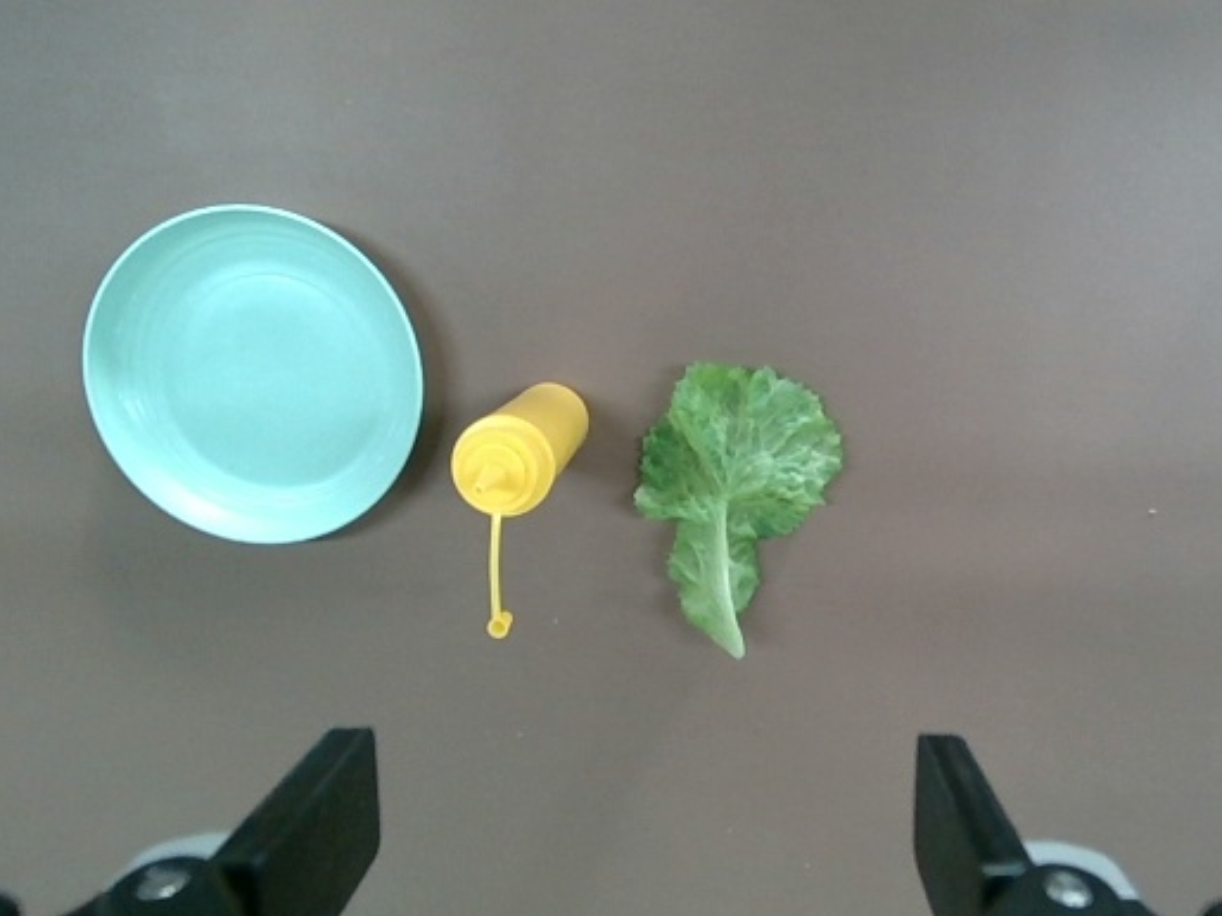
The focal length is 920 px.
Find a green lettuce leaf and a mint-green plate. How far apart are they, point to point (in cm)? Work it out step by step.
Green lettuce leaf: at (743, 452), depth ≈ 54.5 cm
Mint-green plate: at (252, 380), depth ≈ 55.5 cm
Difference across the image ≈ 30.1 cm
Depth difference = 55.5 - 54.5 = 1.0 cm
Distance = √(difference across the image² + depth difference²) = √(30.1² + 1.0²) = 30.1 cm
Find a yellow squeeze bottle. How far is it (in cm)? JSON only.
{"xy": [511, 452], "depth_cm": 41.0}
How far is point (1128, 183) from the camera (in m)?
0.53
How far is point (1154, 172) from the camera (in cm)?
53.2
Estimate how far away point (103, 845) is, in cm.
61.5
